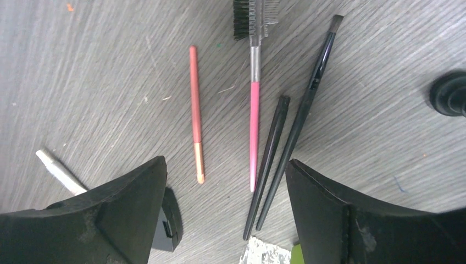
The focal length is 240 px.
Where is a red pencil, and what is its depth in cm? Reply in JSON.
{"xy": [193, 56], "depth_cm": 14.9}
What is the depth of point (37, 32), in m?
0.186
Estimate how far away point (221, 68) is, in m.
0.149
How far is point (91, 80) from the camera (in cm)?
19.0
